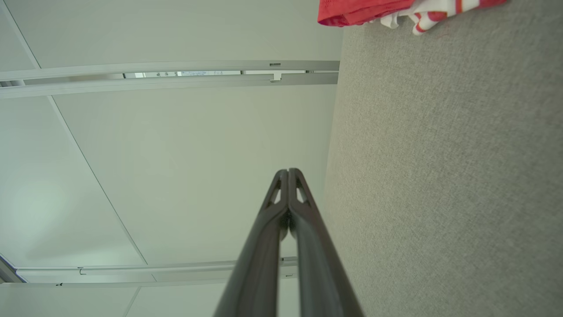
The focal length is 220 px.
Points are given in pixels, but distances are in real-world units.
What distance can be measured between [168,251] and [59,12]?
3.532ft

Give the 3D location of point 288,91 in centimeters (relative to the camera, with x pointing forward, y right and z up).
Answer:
(74.8, 2.8, 22.6)

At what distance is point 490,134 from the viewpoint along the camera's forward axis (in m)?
0.131

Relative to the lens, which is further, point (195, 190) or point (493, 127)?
point (195, 190)

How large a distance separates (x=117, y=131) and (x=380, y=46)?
892 millimetres

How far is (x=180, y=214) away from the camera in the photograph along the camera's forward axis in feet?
3.317

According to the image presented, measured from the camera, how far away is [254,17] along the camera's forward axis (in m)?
0.631

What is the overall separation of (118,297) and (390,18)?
165.4 centimetres

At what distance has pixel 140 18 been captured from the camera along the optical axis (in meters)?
0.613

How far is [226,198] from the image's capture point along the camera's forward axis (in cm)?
97.6

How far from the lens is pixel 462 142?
0.491 feet

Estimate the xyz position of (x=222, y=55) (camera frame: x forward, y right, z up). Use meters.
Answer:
(0.683, -0.183, 0.322)

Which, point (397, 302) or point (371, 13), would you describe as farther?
point (397, 302)

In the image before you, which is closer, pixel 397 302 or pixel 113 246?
pixel 397 302

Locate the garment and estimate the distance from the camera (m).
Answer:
[393, 16], 0.197 m

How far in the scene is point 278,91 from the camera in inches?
29.47

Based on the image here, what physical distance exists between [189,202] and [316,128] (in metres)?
0.651

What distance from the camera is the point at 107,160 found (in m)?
0.841
